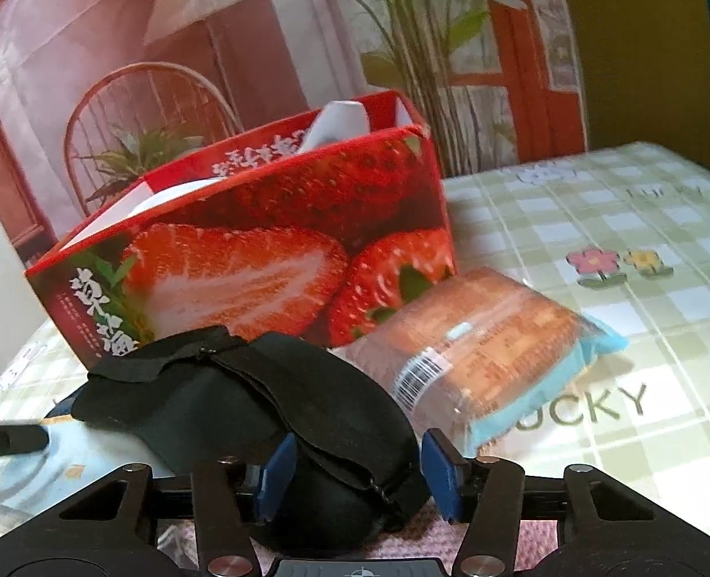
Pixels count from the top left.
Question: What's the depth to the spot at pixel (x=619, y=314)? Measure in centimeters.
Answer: 23.6 cm

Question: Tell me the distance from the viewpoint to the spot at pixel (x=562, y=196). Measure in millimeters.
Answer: 399 mm

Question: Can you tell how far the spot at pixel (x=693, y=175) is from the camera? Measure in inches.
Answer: 14.5 in

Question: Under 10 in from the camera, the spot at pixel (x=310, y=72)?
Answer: no

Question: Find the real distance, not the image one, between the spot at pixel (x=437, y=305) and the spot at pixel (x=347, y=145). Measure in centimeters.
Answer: 9.7 cm

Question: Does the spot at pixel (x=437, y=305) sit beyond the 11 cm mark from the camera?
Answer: yes

